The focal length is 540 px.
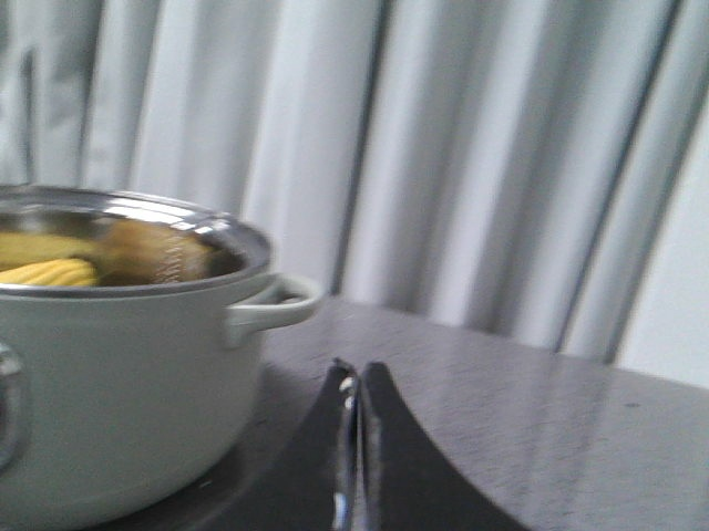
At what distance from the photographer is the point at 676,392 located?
600mm

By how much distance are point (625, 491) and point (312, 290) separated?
27.6cm

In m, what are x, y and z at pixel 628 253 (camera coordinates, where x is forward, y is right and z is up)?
(0.639, 0.316, 0.000)

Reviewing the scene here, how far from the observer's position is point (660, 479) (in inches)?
16.60

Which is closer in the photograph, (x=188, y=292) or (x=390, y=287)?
(x=188, y=292)

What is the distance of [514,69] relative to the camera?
0.636 m

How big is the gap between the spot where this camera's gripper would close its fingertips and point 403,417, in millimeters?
30

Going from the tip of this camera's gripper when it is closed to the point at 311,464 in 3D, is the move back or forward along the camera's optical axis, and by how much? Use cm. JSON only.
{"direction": "back", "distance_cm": 4.2}

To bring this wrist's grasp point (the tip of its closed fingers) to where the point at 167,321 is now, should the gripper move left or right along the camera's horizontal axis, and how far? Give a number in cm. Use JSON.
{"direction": "left", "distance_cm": 8.9}

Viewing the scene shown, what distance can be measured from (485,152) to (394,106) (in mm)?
125

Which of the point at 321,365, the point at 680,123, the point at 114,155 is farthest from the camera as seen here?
the point at 114,155

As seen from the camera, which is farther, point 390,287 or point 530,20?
point 390,287

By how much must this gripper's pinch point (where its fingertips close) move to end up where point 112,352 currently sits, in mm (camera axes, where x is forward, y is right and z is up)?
(124, -109, -12)

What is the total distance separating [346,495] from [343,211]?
0.654 metres

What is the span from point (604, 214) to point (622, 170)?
2.09 inches

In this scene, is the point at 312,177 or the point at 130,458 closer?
the point at 130,458

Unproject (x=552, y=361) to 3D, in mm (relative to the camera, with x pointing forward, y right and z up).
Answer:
(628, 223, -124)

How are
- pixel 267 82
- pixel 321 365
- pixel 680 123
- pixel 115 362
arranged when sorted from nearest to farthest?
pixel 115 362
pixel 321 365
pixel 680 123
pixel 267 82

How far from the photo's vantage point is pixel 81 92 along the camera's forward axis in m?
0.808

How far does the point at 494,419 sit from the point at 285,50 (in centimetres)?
49.8

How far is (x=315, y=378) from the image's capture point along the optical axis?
1.585 ft

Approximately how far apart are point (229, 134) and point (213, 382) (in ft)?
1.743

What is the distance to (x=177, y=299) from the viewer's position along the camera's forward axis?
254 mm

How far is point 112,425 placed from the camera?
0.817 feet

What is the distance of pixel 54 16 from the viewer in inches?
29.86

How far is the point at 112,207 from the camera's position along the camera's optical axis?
1.430ft

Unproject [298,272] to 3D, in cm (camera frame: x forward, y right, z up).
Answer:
(73.4, -8.2, -2.5)
